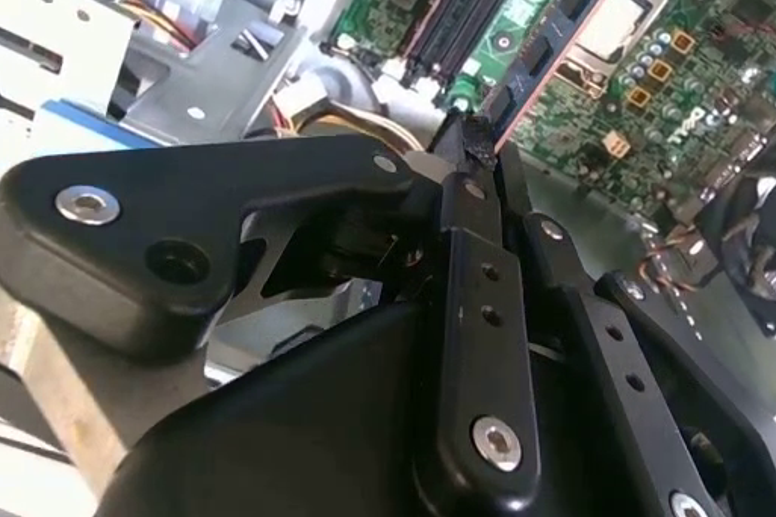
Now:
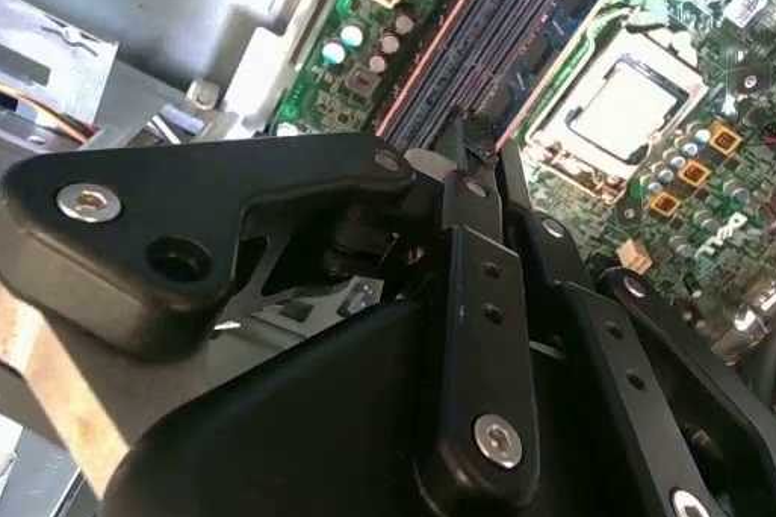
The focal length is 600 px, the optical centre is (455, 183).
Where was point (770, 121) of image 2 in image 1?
[716, 24]
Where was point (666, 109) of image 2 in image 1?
[635, 17]
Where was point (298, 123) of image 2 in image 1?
[354, 34]
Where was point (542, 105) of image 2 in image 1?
[540, 15]
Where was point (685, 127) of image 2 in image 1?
[652, 34]
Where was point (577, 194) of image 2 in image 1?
[569, 91]
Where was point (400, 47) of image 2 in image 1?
out of view
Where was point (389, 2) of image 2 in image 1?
out of view
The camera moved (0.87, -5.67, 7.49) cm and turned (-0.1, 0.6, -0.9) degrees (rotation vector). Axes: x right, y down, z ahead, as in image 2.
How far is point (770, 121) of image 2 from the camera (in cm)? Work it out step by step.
Match in image 1: (716, 24)
Lens distortion: small
Without the rotation = (716, 24) rotated by (0.1, -0.6, 0.9) degrees = (711, 28)
Disparity in y = 28 - 121 = -93 px
Pixels from centre = 28 - 183 = -155 px
Depth = (focal length * move down - pixels from centre * move ahead) / disparity = (600 * (-5.67) - (-155) * 7.49) / (-93) = (-3402 - (-1160.95)) / (-93) = -2241.05 / (-93) = 24.1 cm
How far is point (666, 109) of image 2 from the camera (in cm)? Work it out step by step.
Match in image 1: (635, 17)
Lens distortion: small
Without the rotation = (635, 17) rotated by (0.1, -0.6, 0.9) degrees = (631, 19)
Disparity in y = 19 - 109 = -90 px
Pixels from centre = 19 - 183 = -164 px
Depth = (focal length * move down - pixels from centre * move ahead) / disparity = (600 * (-5.67) - (-164) * 7.49) / (-90) = (-3402 - (-1228.36)) / (-90) = -2173.64 / (-90) = 24.2 cm
